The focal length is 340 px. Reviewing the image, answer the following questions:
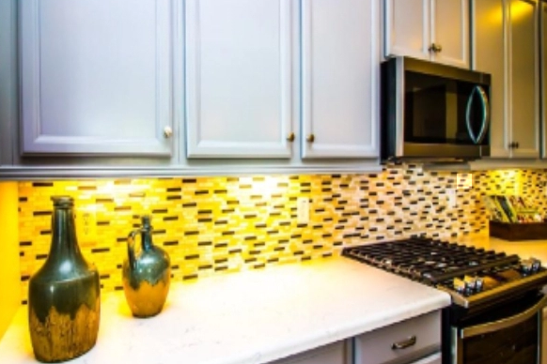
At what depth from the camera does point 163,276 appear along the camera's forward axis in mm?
1048

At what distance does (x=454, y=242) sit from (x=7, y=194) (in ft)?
6.99

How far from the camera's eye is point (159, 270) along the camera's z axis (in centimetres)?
104

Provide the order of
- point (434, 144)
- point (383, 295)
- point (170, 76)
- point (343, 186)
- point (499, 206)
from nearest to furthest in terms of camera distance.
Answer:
point (170, 76) < point (383, 295) < point (434, 144) < point (343, 186) < point (499, 206)

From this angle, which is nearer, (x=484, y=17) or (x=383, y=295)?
(x=383, y=295)

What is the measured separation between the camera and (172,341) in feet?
2.99

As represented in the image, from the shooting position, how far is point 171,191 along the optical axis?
1.34m

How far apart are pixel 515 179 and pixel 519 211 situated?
282mm

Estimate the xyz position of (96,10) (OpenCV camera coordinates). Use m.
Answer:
(-0.48, -0.47, 0.93)

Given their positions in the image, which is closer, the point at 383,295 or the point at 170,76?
the point at 170,76

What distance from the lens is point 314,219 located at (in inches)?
66.3

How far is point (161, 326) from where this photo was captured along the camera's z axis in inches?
39.6

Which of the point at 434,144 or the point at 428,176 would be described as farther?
the point at 428,176

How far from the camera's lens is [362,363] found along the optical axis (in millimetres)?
1052

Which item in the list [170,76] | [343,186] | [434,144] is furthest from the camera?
[343,186]

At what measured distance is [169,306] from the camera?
3.76ft

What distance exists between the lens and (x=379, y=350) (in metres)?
1.09

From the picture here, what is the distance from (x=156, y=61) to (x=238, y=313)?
0.81 m

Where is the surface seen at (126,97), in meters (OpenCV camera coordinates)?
(-0.41, -0.24, 0.97)

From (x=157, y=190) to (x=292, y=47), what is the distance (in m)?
0.73

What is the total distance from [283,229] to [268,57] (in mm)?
776

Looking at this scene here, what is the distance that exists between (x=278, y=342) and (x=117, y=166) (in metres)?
0.65

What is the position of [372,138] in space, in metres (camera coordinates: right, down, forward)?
(0.41, -0.18, 1.41)
